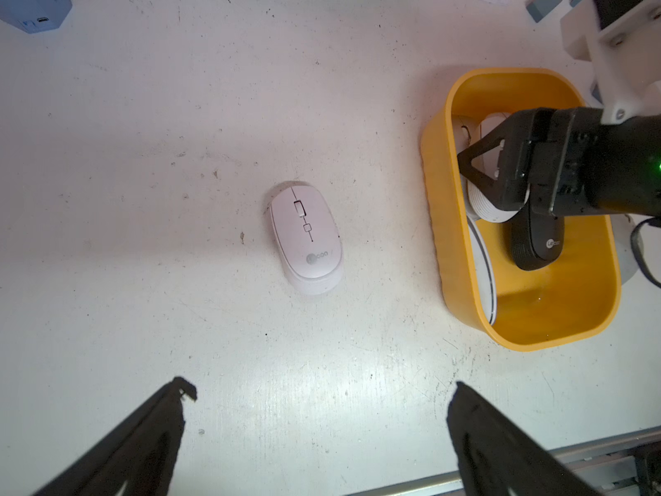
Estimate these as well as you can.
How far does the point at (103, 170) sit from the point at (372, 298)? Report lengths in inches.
11.0 inches

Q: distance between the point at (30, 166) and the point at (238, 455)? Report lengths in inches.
11.8 inches

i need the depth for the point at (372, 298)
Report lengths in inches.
11.4 inches

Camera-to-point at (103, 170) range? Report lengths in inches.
9.4 inches

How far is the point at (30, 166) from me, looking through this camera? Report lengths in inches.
8.8 inches

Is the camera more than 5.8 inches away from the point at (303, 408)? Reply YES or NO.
YES

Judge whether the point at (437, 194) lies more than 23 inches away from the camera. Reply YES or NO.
NO

